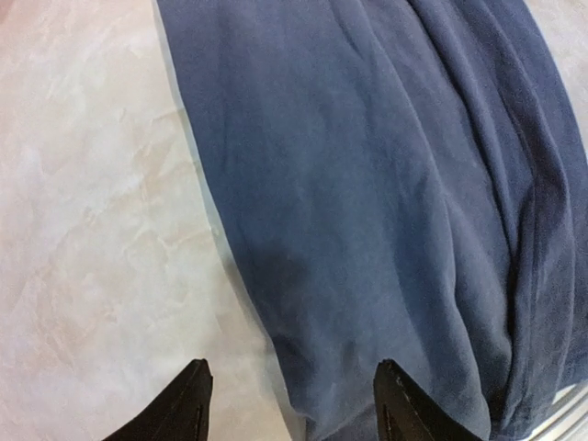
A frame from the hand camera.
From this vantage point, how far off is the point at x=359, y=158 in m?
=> 0.139
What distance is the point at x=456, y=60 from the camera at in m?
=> 0.144
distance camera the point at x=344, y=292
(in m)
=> 0.135
